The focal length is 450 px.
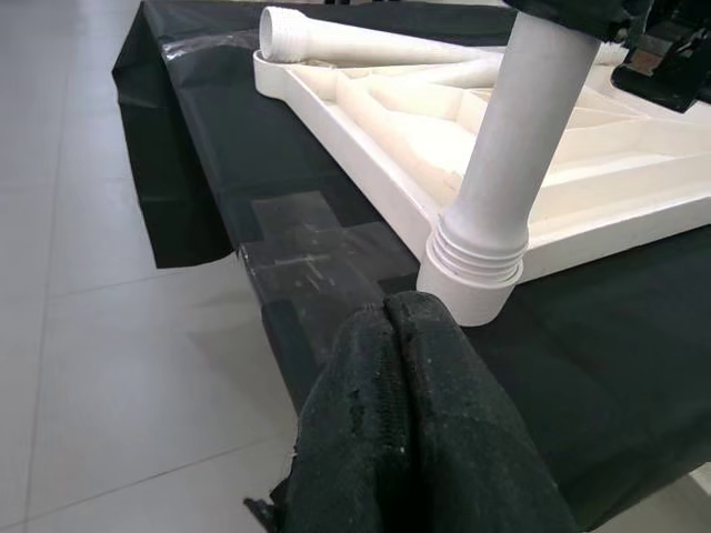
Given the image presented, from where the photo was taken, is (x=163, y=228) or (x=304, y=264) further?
(x=163, y=228)

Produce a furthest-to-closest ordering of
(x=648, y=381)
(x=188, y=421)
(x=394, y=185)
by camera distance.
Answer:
(x=188, y=421), (x=394, y=185), (x=648, y=381)

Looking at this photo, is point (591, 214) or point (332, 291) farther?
point (591, 214)

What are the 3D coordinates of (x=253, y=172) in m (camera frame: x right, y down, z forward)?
(-0.084, -0.073, 0.354)

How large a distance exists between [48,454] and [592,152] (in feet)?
3.241

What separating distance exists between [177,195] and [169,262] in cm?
23.3

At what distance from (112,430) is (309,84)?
2.542ft

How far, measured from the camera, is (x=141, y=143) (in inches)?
31.09

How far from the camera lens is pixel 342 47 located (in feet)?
1.489

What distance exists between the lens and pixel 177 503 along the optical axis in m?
0.778

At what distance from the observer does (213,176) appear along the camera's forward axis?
0.353 m

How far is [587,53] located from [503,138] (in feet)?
0.138

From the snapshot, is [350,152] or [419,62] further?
[419,62]

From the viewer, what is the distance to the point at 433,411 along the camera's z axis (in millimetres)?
62

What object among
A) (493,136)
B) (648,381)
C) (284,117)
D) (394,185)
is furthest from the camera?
(284,117)

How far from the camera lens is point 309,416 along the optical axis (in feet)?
0.218

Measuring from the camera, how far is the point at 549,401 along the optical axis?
22.7cm

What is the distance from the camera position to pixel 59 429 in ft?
2.763

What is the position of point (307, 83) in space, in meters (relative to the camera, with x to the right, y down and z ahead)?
(-0.050, -0.170, 0.421)

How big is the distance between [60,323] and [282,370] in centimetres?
100.5

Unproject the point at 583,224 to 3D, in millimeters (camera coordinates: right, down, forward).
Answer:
(146, -26, 292)

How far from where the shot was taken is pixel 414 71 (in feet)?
1.446

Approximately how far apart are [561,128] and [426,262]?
9.6 cm
